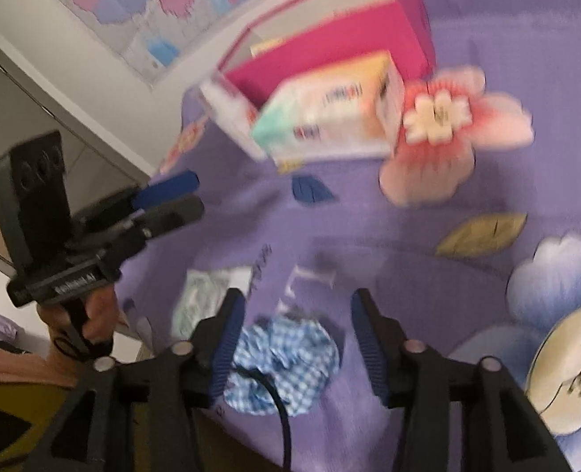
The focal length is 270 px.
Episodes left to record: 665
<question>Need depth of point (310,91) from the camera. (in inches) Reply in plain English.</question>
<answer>Somewhere near 8 inches.</answer>
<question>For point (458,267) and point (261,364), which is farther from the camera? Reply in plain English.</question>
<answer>Point (261,364) sits farther back.</answer>
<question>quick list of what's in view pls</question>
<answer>Black gripper parts, a blue and white checked fabric item, a small pale packet, a pastel box, a pink container and a floral tablecloth.</answer>
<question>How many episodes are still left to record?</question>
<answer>665 episodes</answer>
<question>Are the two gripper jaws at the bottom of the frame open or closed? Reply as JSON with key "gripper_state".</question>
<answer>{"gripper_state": "open"}</answer>
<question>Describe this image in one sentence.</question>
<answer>A black robotic gripper hovers over a purple floral tablecloth with a blue and white checked fabric item between its jaws, a small pale packet to the left, and a pastel box and a pink container further back.</answer>
